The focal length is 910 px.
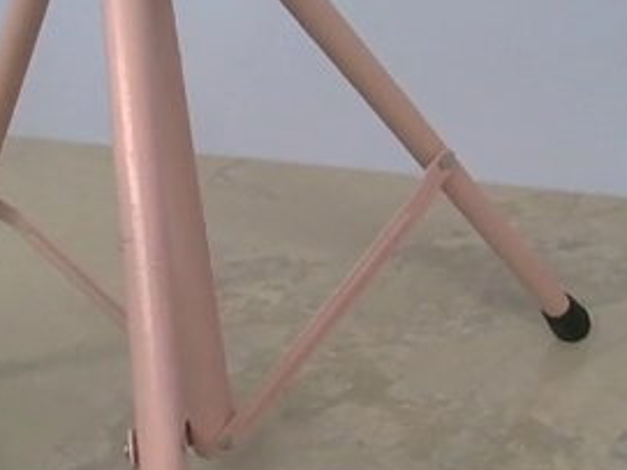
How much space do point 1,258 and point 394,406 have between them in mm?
323

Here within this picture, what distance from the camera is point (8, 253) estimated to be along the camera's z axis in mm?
630

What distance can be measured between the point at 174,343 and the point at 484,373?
26.6 centimetres

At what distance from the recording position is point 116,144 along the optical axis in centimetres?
24.1

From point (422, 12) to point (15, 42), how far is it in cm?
36.9

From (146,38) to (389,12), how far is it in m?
0.422

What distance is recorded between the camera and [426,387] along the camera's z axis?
0.453 m

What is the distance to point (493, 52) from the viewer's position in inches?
24.67

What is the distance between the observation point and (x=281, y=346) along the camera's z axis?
0.497 m

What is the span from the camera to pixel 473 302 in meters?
0.523

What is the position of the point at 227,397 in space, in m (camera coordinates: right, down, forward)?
(-0.035, 0.065, 0.359)

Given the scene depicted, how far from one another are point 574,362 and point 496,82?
0.238m

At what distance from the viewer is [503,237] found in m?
0.424

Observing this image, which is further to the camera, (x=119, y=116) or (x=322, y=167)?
(x=322, y=167)

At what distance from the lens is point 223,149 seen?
75.7 cm

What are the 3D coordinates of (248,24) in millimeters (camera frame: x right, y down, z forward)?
(-50, -156, 695)

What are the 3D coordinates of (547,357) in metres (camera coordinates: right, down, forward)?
(0.119, 0.064, 0.471)

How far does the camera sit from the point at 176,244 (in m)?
0.318

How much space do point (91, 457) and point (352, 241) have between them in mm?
245
